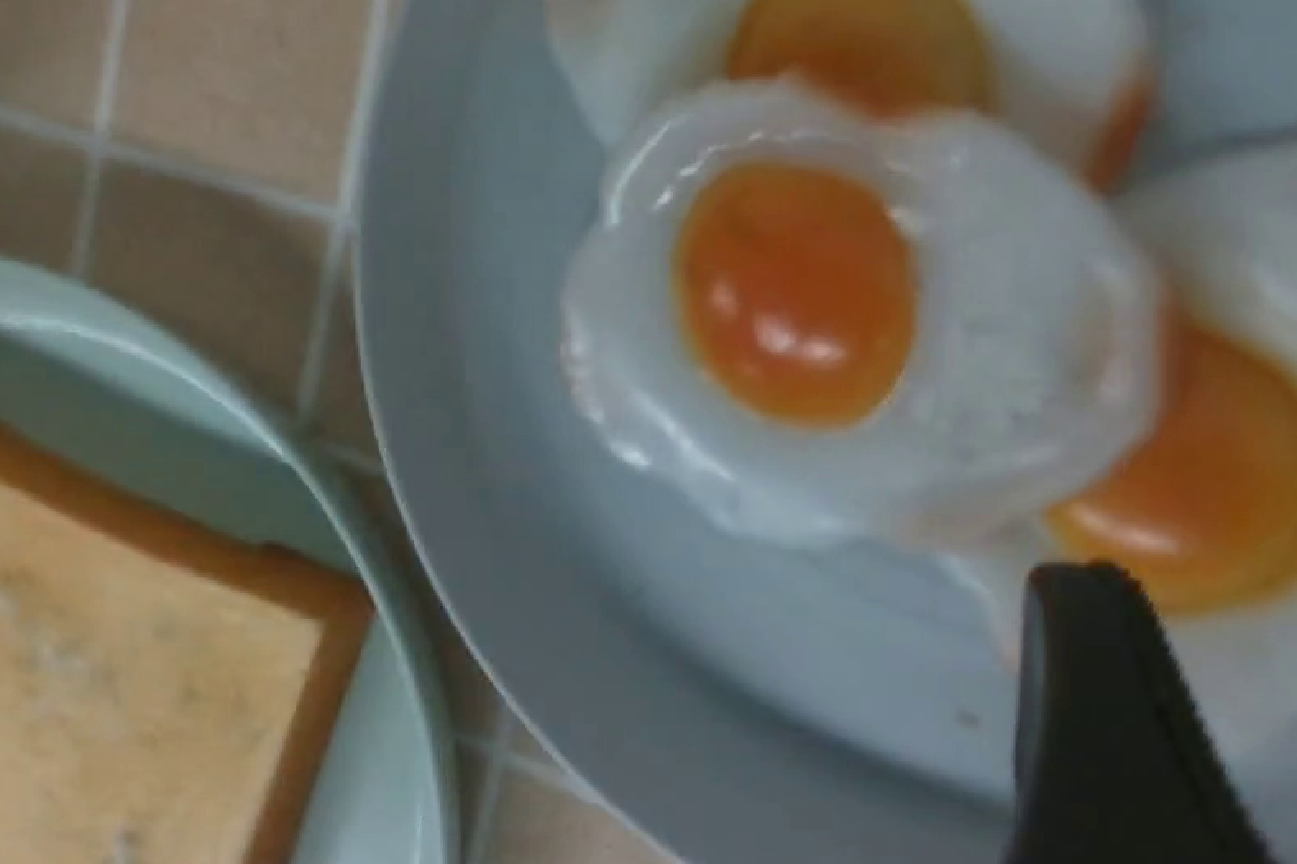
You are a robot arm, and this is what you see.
To fit around the fried egg at (867, 296), the fingers should spread 9cm.
From the look of it, the fried egg at (867, 296) is 20cm from the camera.
